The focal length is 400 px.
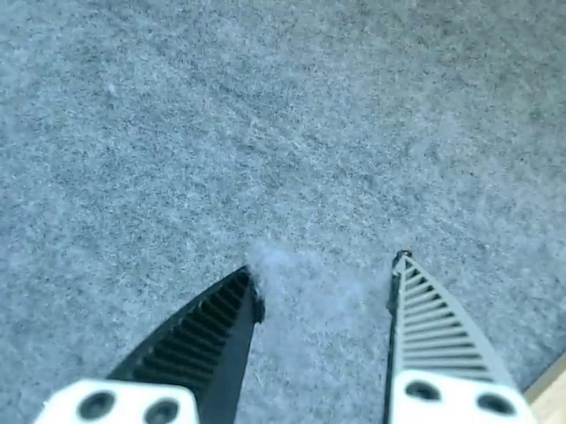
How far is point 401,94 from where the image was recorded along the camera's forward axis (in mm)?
202

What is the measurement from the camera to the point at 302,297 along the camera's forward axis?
0.174 metres

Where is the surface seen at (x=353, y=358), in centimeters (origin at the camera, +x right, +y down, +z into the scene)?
(3.0, 6.3, 17.2)

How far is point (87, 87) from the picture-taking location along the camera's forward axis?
7.24 inches

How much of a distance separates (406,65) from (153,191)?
0.461 feet

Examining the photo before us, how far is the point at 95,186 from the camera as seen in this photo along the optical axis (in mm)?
175

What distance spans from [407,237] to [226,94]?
108 millimetres

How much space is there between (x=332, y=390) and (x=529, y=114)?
6.71 inches

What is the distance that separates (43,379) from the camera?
0.511ft

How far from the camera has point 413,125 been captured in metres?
0.199

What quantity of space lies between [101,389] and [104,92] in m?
0.151

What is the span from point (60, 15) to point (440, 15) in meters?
0.192

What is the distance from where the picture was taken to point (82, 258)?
167 mm

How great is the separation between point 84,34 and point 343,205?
146mm

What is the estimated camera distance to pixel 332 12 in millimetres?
207

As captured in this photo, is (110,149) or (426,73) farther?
(426,73)

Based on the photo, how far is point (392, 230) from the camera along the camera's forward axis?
0.610 feet

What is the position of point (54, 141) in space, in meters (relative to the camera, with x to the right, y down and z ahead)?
(-0.100, -0.031, 0.177)

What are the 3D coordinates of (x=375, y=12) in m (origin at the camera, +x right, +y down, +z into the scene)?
(0.049, -0.104, 0.211)

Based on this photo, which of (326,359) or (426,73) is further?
(426,73)
